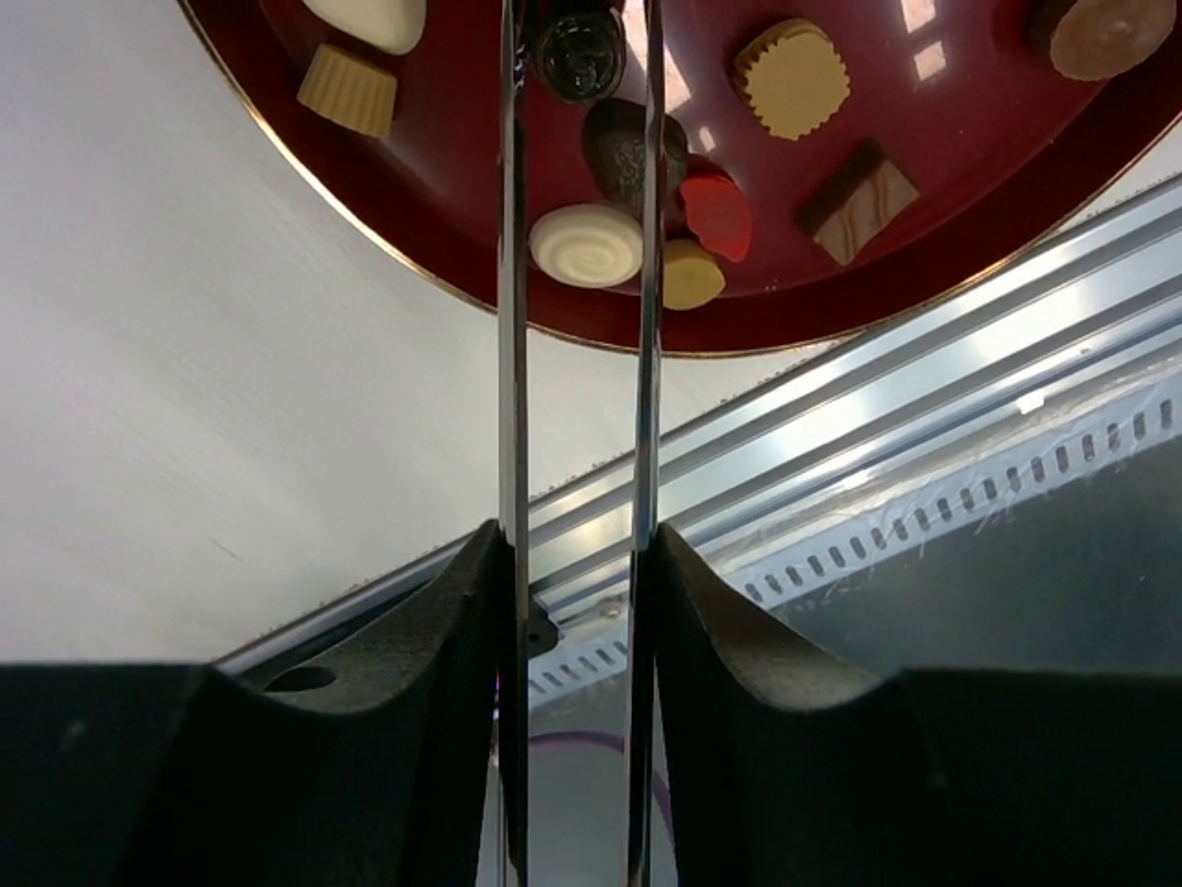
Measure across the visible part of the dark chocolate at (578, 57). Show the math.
True size ≈ 2.5 cm
Opposite edges: (534, 63), (624, 52)
Size in the image = √((624 - 534)² + (63 - 52)²) = 91 px
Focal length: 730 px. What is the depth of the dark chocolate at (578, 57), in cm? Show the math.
Depth = focal length · true size / size in the image = 730 · 2.5 / 91 = 20.1 cm
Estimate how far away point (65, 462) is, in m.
0.287
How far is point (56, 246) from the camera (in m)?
0.234
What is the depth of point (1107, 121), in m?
0.223
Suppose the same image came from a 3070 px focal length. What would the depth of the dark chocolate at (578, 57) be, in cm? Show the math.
Depth = focal length · true size / size in the image = 3070 · 2.5 / 91 = 84.3 cm
